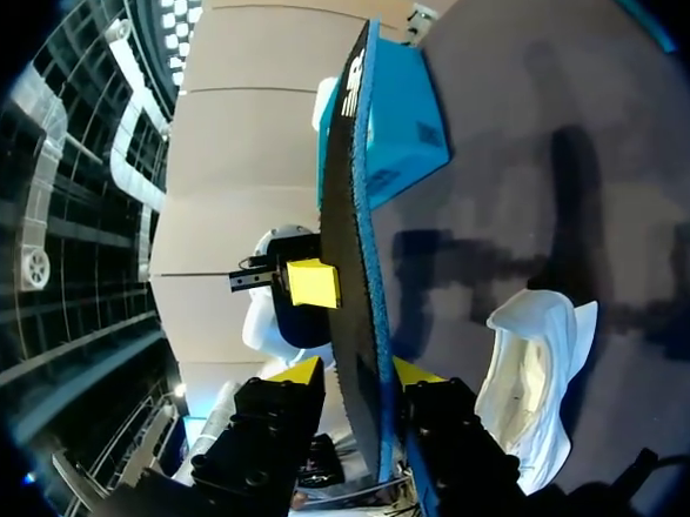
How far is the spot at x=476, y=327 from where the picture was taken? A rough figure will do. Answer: 0.3 metres.
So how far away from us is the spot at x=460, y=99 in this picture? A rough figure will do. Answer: 0.3 metres.
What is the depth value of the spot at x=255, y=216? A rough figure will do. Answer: 1.6 metres.
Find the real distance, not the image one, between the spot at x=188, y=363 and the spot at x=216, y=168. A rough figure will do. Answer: 1.6 metres.
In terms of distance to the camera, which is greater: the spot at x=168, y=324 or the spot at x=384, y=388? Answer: The spot at x=168, y=324.
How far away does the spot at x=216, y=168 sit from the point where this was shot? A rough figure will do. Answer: 1.6 metres.
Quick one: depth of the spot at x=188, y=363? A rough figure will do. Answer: 1.6 metres.
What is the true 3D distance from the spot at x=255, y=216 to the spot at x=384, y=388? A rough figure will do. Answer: 1.7 metres.
